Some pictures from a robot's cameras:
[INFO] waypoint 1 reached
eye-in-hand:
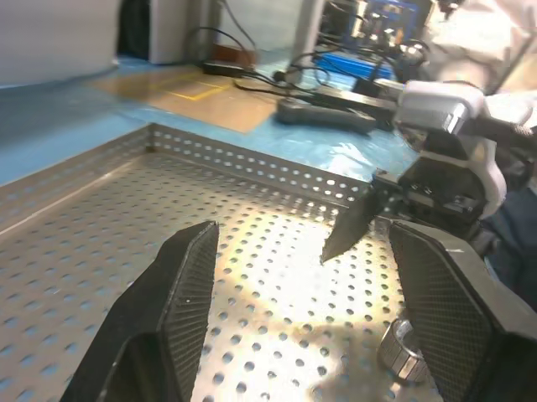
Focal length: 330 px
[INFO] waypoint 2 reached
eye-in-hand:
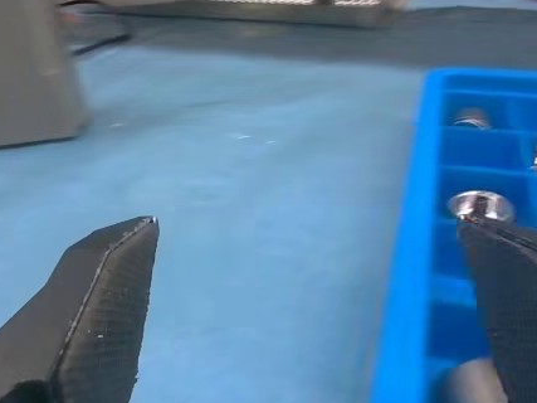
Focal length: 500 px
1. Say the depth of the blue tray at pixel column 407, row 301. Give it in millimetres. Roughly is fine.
159
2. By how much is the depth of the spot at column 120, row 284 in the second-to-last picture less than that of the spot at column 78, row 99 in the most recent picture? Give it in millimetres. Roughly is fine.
205
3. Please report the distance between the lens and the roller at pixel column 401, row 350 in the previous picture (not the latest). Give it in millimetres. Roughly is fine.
210
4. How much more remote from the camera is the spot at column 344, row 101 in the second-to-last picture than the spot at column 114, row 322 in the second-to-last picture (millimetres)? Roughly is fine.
672
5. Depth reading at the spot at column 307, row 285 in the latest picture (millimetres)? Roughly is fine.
254
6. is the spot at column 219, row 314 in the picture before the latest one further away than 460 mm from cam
No
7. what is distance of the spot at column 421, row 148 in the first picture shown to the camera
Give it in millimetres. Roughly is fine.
221
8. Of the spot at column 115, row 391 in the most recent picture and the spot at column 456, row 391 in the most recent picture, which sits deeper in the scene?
spot at column 456, row 391 in the most recent picture
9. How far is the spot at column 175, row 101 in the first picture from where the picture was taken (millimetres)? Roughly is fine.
651
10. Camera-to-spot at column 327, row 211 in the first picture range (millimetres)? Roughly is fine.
382
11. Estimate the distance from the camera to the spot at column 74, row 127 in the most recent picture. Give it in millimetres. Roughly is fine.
428
